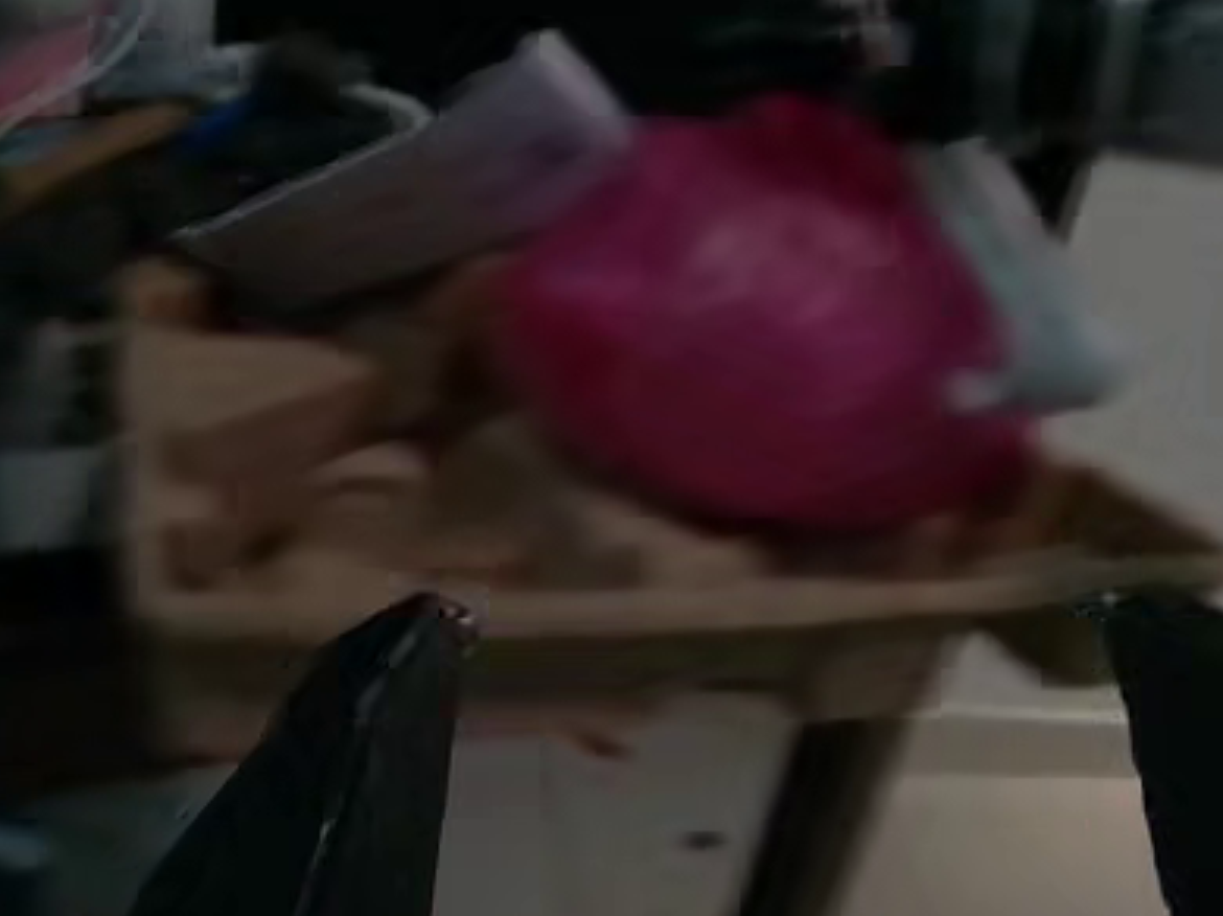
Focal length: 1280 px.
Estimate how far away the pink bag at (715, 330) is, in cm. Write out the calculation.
Real span ≈ 15.3 cm
Edges: (502, 367), (972, 287)
Span in pixels = √((972 - 502)² + (367 - 287)²) = 477 px
Depth = focal length × real span / span in pixels = 1280 × 15.3 / 477 = 41.1 cm
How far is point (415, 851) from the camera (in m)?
0.093
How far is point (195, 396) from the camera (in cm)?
38.3
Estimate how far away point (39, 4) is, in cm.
51.5
